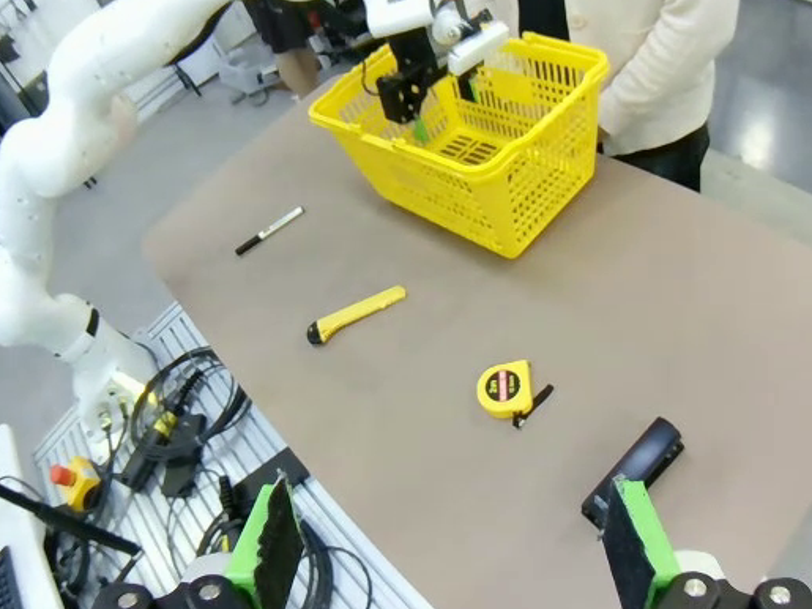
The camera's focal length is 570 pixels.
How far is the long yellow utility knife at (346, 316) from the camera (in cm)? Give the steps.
Physical size ≈ 14.3 cm
Opposite edges: (308, 339), (401, 285)
Size in the image = sqrt((401 - 308)^2 + (339 - 285)^2) = 108 px
Depth = focal length * physical size / size in the image = 570 * 14.3 / 108 = 75.5 cm
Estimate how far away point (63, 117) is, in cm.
57.2
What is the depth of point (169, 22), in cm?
52.2
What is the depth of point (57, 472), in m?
0.83
